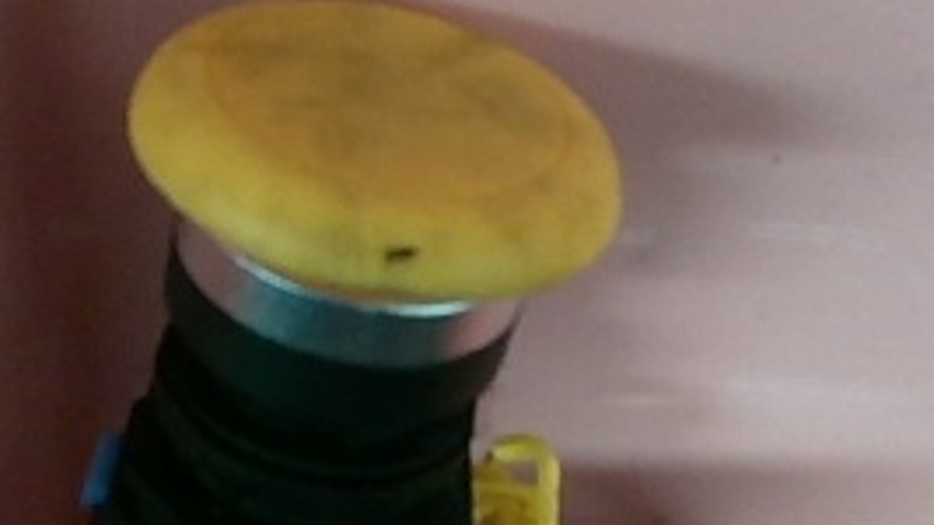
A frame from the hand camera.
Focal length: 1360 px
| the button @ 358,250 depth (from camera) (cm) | 10 |
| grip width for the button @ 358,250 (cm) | 4 |
